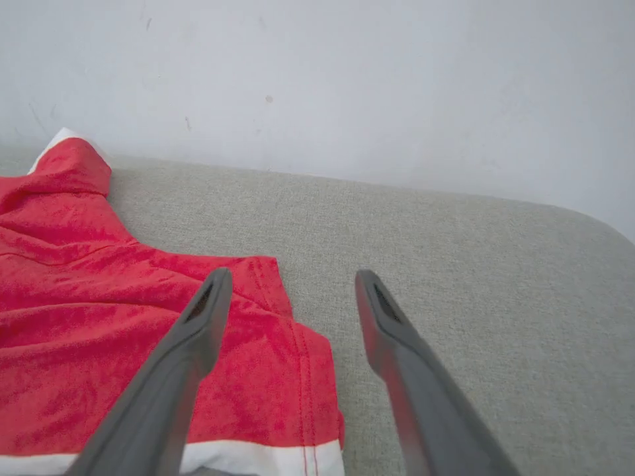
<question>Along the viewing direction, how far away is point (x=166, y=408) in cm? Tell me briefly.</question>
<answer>6.4 cm.</answer>
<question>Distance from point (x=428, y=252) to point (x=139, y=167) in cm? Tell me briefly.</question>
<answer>Somewhere around 32.0 cm.</answer>
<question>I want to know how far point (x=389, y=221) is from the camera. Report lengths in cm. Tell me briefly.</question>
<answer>Maybe 31.6 cm.</answer>
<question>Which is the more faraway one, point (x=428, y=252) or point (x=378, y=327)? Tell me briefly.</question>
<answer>Point (x=428, y=252), I'd say.</answer>
